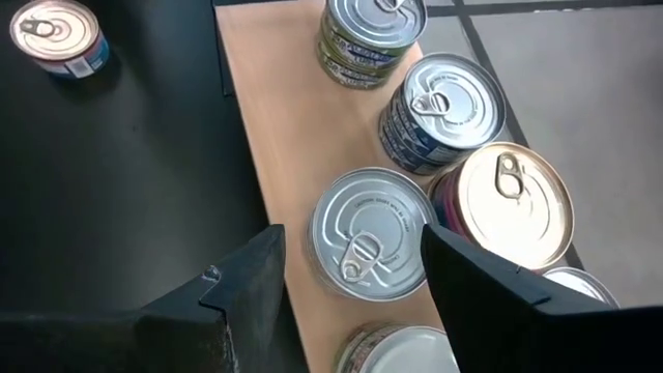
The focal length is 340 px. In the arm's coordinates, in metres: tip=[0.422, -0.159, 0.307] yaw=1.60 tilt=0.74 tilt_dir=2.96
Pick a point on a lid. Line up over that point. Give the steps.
Lid: at (374, 208)
Going straight down, the gripper lands at: (306, 284)
Error right in the picture ~ 0.036 m
Error up in the picture ~ 0.043 m
Picture right, in the arm's axes = (cos(yaw), sin(yaw)) = (cos(1.60), sin(1.60)) = (-0.029, 1.000)
Picture up, in the arm's axes = (-sin(yaw), cos(yaw)) = (-1.000, -0.029)
Move = error right * picture right + error up * picture up = 0.036 * (-0.029, 1.000) + 0.043 * (-1.000, -0.029) = (-0.044, 0.035) m
Target = tip + move = (0.422, -0.159) + (-0.044, 0.035) = (0.378, -0.124) m
Distance to move = sqrt((-0.044)**2 + 0.035**2) = 0.056 m
Lined up before the move (within 0.02 m)? 0.056 >= 0.02, so no
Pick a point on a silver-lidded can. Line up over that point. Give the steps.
Silver-lidded can: at (572, 278)
Going straight down, the gripper lands at: (306, 284)
Error right in the picture ~ 0.182 m
Error up in the picture ~ 0.001 m
Picture right, in the arm's axes = (cos(yaw), sin(yaw)) = (cos(1.60), sin(1.60)) = (-0.029, 1.000)
Picture up, in the arm's axes = (-sin(yaw), cos(yaw)) = (-1.000, -0.029)
Move = error right * picture right + error up * picture up = 0.182 * (-0.029, 1.000) + 0.001 * (-1.000, -0.029) = (-0.006, 0.182) m
Target = tip + move = (0.422, -0.159) + (-0.006, 0.182) = (0.416, 0.023) m
Distance to move = sqrt((-0.006)**2 + 0.182**2) = 0.182 m
Lined up before the move (within 0.02 m)? 0.182 >= 0.02, so no
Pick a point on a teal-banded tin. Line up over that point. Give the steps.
Teal-banded tin: at (445, 110)
Going straight down, the gripper lands at: (306, 284)
Error right in the picture ~ 0.099 m
Error up in the picture ~ 0.127 m
Picture right, in the arm's axes = (cos(yaw), sin(yaw)) = (cos(1.60), sin(1.60)) = (-0.029, 1.000)
Picture up, in the arm's axes = (-sin(yaw), cos(yaw)) = (-1.000, -0.029)
Move = error right * picture right + error up * picture up = 0.099 * (-0.029, 1.000) + 0.127 * (-1.000, -0.029) = (-0.130, 0.095) m
Target = tip + move = (0.422, -0.159) + (-0.130, 0.095) = (0.292, -0.064) m
Distance to move = sqrt((-0.130)**2 + 0.095**2) = 0.161 m
Lined up before the move (within 0.02 m)? 0.161 >= 0.02, so no
